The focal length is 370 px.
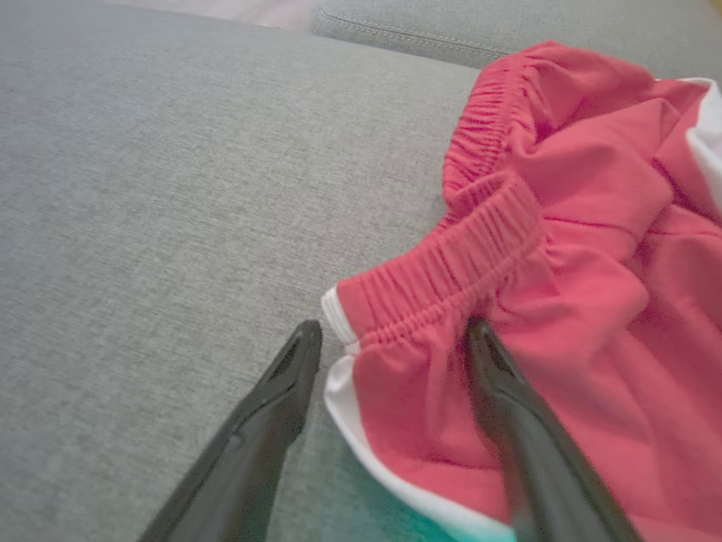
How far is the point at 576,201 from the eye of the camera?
116 mm

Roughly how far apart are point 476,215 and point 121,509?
0.387ft

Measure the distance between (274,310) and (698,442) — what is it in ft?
0.422

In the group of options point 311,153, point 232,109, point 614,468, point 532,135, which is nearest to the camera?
point 614,468

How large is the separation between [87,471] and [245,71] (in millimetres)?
215

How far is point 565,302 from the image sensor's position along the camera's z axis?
9.7 cm

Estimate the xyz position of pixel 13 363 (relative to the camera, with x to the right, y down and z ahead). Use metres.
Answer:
(-0.104, 0.028, 0.113)

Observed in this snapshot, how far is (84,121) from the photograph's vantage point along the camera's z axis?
0.187m

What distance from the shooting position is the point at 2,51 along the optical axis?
0.795 feet

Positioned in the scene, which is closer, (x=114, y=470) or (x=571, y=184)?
(x=114, y=470)

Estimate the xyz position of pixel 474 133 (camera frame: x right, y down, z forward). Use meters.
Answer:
(0.041, -0.049, 0.135)

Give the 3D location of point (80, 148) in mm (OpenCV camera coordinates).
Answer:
(-123, -54, 174)

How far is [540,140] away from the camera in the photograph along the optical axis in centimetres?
14.7

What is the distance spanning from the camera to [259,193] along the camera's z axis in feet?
0.514

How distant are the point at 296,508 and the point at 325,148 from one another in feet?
0.478

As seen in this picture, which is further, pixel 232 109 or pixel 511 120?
pixel 232 109

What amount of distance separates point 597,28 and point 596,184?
0.405 metres

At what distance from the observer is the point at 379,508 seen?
3.52 inches

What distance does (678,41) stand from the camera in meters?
0.392

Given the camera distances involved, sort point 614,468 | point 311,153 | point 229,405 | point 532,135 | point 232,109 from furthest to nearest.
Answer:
point 232,109 → point 311,153 → point 532,135 → point 229,405 → point 614,468

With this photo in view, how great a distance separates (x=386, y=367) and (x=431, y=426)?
1.8 cm

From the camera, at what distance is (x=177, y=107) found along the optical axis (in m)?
0.198

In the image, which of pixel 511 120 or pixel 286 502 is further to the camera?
pixel 511 120
